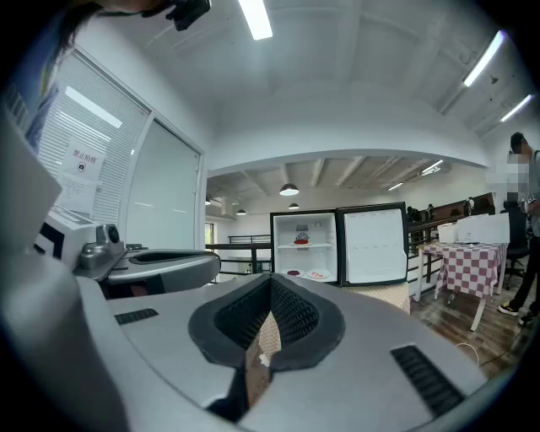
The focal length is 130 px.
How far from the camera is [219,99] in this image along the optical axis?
2069 millimetres

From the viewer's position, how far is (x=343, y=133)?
155.8cm

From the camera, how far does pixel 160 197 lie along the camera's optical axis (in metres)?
1.174

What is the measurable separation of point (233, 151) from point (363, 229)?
2.026 m

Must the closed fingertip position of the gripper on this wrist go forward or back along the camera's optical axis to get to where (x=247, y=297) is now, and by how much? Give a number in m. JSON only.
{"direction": "back", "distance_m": 0.036}

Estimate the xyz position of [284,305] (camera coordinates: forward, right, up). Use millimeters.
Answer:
(78, 9, -64)

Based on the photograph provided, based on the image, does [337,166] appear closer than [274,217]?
No

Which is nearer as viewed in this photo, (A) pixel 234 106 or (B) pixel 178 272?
(B) pixel 178 272

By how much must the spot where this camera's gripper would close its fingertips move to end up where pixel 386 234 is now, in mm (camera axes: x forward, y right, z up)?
(455, 637, -64)

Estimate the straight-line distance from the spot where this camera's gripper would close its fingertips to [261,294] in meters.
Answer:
0.023

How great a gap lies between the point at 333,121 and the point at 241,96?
6.223ft

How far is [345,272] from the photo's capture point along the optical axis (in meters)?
0.632

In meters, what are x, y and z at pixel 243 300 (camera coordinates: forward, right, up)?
(0.067, -0.017, -0.052)

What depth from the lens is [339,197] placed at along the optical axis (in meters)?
4.925

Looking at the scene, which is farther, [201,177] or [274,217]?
[201,177]

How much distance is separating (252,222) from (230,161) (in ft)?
10.685

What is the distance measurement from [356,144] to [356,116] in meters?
0.625

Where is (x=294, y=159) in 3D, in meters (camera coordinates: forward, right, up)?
(1.767, 0.328, 0.801)

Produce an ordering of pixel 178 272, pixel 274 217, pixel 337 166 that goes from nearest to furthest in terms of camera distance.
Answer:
pixel 178 272
pixel 274 217
pixel 337 166

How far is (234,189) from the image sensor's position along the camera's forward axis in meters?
4.714

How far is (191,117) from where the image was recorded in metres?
1.474

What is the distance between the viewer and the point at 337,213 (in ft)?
2.280

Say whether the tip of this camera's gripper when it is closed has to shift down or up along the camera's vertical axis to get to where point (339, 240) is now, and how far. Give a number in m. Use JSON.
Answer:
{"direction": "down", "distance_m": 0.103}

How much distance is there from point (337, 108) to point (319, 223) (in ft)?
6.847

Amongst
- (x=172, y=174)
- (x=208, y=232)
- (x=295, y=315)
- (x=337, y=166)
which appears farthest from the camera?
(x=208, y=232)

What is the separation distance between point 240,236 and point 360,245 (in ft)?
15.201

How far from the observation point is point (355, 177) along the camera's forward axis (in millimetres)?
4228
